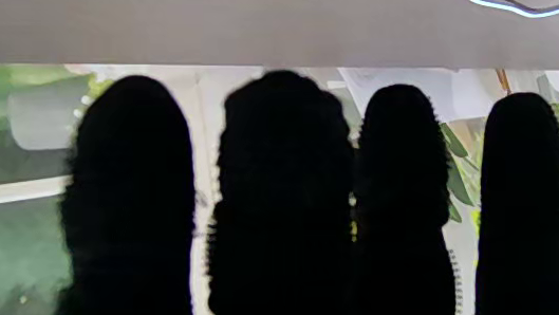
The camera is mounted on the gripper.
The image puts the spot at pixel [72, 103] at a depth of 45 cm.
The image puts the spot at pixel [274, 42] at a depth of 43 cm.
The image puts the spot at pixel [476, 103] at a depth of 68 cm.
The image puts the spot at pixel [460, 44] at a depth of 51 cm.
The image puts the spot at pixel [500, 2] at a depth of 39 cm.
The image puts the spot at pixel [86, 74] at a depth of 45 cm.
